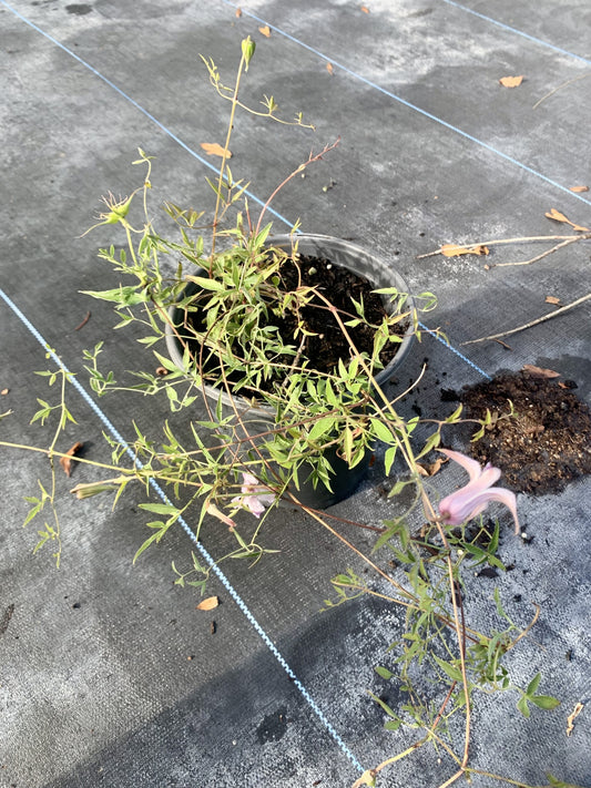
**Distance of the pot rim located at <321, 244> relative to the potted plant located at <264, 341>?**
12.2 cm

**Compute the depth of the green leaf located at <119, 296> in camera coordinates.**
55.7 cm

**What is the direct line distance between the green leaf located at <119, 296> and the surface at <225, 587>?**
24.7 cm

**is the camera less than 30 cm away from the potted plant located at <264, 341>
Reply YES or NO.**
NO

